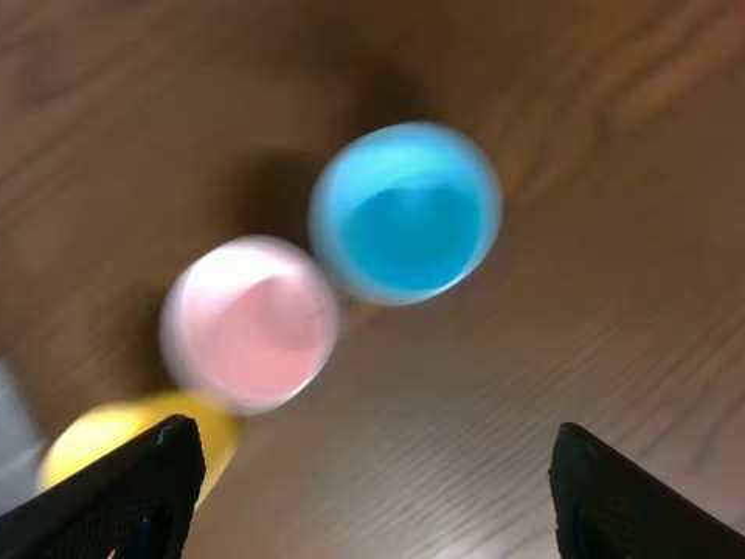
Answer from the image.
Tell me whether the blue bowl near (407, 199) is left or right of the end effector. Right!
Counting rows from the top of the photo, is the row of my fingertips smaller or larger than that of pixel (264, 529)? The row number is smaller for the fingertips.
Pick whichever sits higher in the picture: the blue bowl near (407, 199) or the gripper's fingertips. In the picture, the blue bowl near (407, 199) appears higher than the gripper's fingertips.
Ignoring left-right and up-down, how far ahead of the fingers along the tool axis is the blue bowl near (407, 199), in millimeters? Around 156 mm forward.
